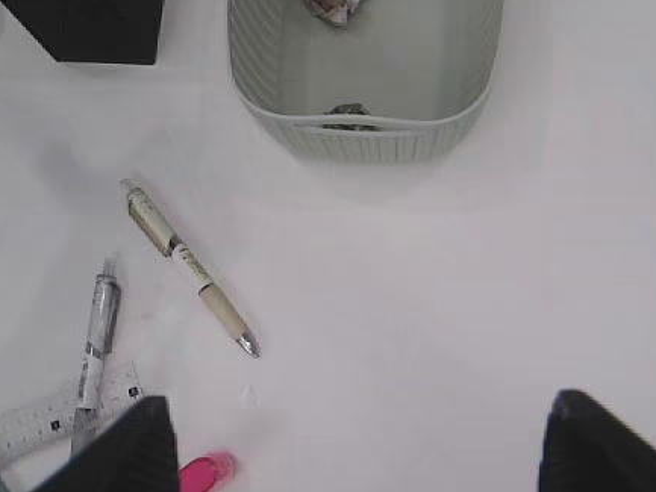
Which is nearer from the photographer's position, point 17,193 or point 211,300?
point 211,300

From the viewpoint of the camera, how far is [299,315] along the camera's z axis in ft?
1.54

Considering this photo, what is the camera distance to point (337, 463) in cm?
44.3

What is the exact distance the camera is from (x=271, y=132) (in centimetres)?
44.5

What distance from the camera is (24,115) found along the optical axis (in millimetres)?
526

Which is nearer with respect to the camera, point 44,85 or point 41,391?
point 41,391

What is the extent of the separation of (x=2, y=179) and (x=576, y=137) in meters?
0.38

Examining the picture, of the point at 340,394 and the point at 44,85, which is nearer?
the point at 340,394

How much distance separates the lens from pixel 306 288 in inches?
18.61

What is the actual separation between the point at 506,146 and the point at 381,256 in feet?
0.36

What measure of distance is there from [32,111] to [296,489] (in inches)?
12.29

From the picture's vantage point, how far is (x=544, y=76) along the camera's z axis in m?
0.49

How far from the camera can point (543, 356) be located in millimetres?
445

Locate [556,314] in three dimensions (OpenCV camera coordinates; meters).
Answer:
(0.141, 0.042, 0.451)

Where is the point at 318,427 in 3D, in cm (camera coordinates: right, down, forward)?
(-0.5, 11.0, 45.0)

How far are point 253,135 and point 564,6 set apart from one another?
9.00 inches

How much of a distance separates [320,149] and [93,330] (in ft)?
0.59

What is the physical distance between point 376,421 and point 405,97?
21.3cm

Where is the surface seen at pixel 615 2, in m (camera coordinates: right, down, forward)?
(0.195, -0.165, 0.501)

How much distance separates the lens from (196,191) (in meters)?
0.50

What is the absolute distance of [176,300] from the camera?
48.0cm
